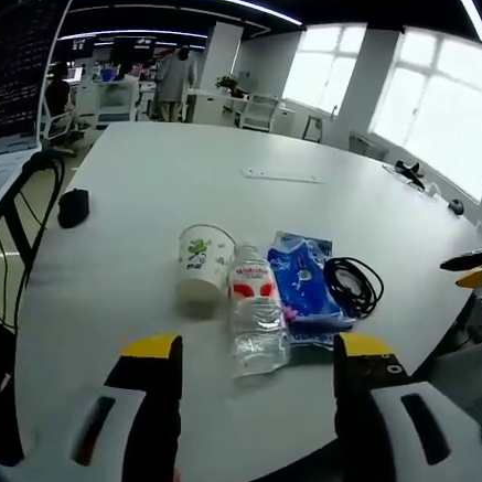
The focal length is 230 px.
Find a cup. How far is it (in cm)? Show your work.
Position in the image: (205, 247)
Opposite edges: (203, 302), (207, 224)
Apparent size = √((207 − 203)² + (302 − 224)²) = 78 px
Actual size ≈ 9.4 cm
Depth = focal length × actual size / apparent size = 230 × 9.4 / 78 = 27.7 cm
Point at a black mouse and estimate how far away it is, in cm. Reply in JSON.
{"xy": [73, 204], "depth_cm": 29.5}
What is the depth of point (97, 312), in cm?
20.8
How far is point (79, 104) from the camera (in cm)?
220.6
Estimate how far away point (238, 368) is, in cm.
21.2
